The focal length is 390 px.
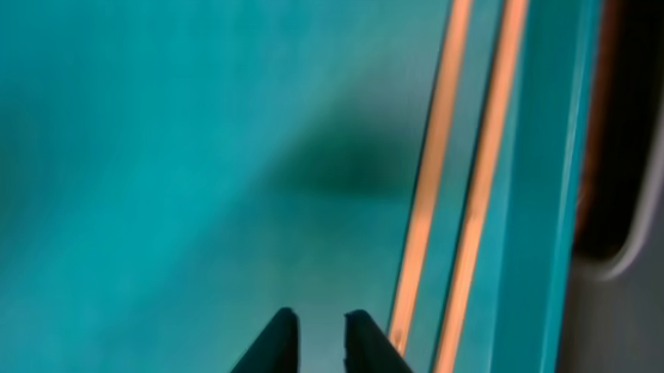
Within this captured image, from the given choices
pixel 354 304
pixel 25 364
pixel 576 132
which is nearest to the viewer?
pixel 576 132

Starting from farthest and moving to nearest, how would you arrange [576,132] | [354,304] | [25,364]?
[25,364] > [354,304] > [576,132]

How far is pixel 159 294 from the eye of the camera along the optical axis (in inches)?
6.44

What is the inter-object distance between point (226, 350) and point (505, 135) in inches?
5.50

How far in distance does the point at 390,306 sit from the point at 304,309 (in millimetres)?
34

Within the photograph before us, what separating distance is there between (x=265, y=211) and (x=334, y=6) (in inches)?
3.24

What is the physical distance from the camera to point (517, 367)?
5.61 inches

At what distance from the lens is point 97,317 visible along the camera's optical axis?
16.8 centimetres

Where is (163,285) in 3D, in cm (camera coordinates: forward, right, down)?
(16.3, -7.2, 4.2)

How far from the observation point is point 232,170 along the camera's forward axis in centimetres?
15.5

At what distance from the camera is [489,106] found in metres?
0.139

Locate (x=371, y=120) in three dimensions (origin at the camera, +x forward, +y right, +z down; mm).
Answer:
(146, 15, -25)

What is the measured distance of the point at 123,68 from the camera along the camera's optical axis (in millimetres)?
156

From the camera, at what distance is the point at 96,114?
0.159 m

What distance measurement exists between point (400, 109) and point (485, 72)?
0.106 ft

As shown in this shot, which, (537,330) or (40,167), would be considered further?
(40,167)

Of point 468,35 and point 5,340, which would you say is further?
point 5,340

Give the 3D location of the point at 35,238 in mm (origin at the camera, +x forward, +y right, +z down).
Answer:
(168, -133, 23)

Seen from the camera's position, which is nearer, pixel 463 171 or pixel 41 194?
pixel 463 171

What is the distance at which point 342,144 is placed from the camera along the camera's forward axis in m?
0.149

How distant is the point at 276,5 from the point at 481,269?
0.413 feet

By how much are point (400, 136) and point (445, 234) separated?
0.132ft

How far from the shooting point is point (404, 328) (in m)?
0.150
